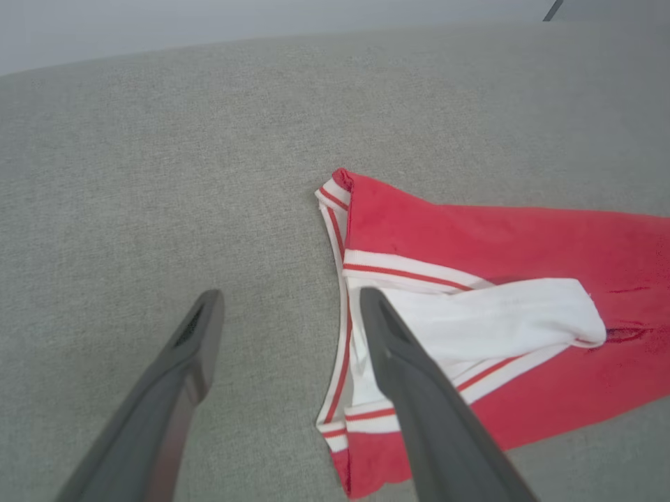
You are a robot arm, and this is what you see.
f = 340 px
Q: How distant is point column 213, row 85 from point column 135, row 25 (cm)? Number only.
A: 24.0
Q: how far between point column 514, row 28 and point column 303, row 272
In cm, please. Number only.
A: 39.6
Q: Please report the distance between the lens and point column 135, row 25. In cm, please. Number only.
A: 41.7
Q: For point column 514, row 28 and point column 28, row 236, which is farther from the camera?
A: point column 514, row 28
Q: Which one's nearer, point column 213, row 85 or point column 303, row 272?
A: point column 303, row 272
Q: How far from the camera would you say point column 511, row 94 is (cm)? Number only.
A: 35.5
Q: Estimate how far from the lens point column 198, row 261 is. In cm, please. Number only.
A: 23.6
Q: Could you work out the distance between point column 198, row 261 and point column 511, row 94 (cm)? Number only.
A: 34.1
